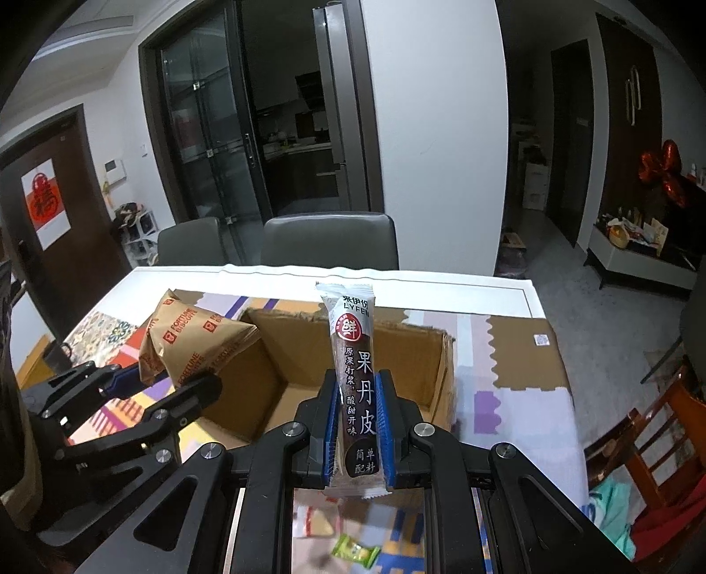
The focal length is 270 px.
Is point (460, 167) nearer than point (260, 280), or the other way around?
point (260, 280)

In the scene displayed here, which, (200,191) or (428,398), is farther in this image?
(200,191)

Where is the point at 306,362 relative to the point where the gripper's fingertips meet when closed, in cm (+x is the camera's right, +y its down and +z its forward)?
(-6.6, 3.7, 20.8)

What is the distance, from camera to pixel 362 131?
105.9cm

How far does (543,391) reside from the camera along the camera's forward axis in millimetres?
320

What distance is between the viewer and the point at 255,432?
32.1 cm

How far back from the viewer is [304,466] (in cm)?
6.5

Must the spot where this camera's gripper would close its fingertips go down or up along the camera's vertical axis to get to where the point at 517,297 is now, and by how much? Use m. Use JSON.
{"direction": "up", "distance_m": 0.051}

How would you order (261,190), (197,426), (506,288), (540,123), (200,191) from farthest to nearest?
(540,123) > (200,191) > (261,190) > (506,288) > (197,426)

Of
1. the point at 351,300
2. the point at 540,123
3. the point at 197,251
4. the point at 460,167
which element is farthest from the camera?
the point at 540,123

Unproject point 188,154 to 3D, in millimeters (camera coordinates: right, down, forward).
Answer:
(-1166, -1037, 1408)

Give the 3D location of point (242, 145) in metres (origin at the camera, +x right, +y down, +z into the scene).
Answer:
(-0.684, -0.947, 1.322)

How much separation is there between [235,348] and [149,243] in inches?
87.53

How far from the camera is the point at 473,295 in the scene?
51.2 centimetres

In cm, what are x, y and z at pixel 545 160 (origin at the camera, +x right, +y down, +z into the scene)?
(225.1, -171.4, 234.4)

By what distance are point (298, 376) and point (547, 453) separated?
14.20 inches

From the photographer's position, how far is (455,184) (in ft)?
3.635

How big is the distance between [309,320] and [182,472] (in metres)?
0.235

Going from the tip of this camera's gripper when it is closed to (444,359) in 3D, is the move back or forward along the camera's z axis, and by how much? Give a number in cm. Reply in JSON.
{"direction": "forward", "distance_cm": 11.2}

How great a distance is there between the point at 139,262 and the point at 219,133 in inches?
52.18

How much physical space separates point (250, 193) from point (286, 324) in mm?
1558

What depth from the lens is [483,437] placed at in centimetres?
29.1

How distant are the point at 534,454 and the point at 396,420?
0.314 meters

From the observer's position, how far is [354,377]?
106 mm

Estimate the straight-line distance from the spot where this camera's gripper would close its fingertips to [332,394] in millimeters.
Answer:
33

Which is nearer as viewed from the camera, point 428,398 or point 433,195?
point 428,398

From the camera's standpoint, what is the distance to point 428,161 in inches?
42.19
